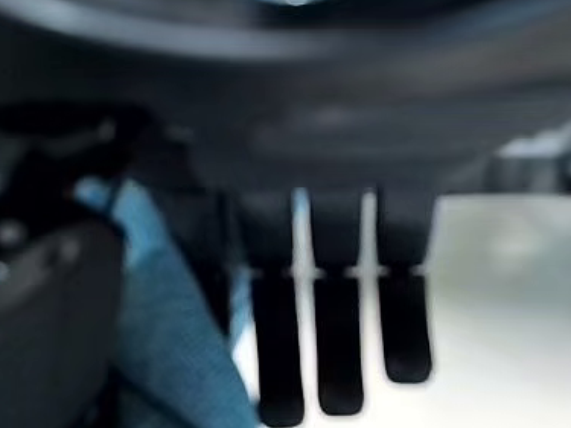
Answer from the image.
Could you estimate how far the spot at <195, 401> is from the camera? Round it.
4 in

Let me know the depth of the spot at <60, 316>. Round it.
3 in

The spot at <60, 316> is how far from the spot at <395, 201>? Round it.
3 in

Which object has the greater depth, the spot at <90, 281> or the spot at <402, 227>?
the spot at <402, 227>

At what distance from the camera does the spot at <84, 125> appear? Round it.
3 in

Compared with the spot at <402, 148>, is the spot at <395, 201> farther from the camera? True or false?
true

